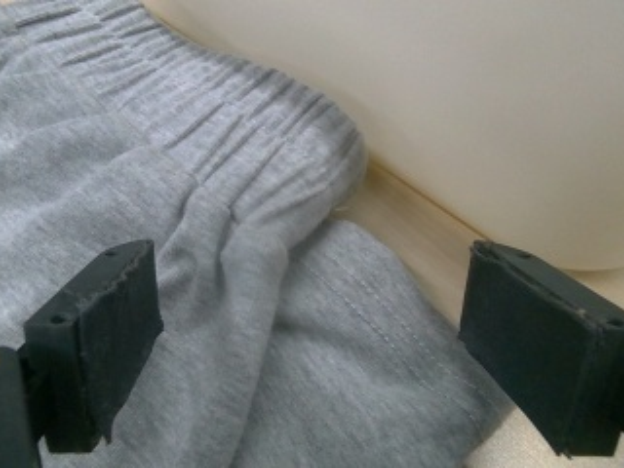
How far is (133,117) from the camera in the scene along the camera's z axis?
0.167 meters

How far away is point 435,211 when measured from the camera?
0.490 ft

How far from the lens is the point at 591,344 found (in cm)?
6.8

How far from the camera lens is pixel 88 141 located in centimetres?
16.1

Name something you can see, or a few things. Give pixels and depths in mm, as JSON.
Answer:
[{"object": "white rectangular plastic tub", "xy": [523, 108], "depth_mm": 110}]

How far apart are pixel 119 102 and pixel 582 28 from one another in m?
0.158

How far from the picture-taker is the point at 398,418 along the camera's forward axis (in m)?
0.095

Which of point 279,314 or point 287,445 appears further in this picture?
point 279,314

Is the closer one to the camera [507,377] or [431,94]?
[507,377]

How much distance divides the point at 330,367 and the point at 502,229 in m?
0.063

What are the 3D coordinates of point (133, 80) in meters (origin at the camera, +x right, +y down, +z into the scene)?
(-0.078, -0.067, 0.177)

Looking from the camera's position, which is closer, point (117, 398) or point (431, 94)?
point (117, 398)

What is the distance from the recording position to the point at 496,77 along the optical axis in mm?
110

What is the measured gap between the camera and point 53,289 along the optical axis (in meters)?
0.123

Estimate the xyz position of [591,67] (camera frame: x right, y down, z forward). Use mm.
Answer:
(58, -35, 95)

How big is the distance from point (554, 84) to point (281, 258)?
0.079 meters

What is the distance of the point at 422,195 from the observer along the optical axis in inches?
6.05

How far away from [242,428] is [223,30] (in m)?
0.154
